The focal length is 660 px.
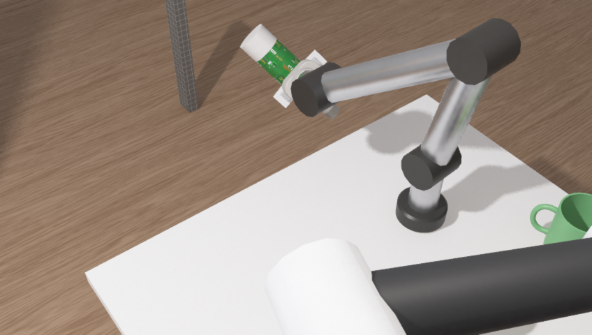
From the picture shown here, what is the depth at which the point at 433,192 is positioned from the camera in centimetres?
111.4

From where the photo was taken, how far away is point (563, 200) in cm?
109.2

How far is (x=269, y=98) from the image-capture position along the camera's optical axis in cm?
239.2

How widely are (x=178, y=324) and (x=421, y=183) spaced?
0.451m

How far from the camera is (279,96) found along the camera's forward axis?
1.247 m

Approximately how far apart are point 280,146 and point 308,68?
1.043 m

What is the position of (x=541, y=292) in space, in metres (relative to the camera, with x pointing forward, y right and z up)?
(0.619, 0.231, -0.118)

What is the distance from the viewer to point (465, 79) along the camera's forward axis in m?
0.901

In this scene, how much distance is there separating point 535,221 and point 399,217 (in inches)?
9.13

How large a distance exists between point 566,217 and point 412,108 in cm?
40.5

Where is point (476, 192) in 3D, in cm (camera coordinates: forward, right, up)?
(123.4, 33.8, -4.8)

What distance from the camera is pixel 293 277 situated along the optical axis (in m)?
0.570

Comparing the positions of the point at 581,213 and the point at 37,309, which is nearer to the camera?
the point at 581,213

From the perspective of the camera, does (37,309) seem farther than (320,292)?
Yes

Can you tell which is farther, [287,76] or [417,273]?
[287,76]

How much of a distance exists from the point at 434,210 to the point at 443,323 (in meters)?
0.587

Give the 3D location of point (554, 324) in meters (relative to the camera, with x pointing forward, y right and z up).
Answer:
(1.034, 0.406, -0.247)

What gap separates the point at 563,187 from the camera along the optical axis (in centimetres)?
208.6

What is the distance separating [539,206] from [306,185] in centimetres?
41.5

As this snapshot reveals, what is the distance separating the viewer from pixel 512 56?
89.4 cm

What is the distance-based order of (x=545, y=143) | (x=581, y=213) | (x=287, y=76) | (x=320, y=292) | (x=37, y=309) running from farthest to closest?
(x=545, y=143) → (x=37, y=309) → (x=287, y=76) → (x=581, y=213) → (x=320, y=292)

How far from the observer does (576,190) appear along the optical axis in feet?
6.818

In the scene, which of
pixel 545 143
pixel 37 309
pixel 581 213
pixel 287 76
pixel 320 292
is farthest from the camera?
pixel 545 143
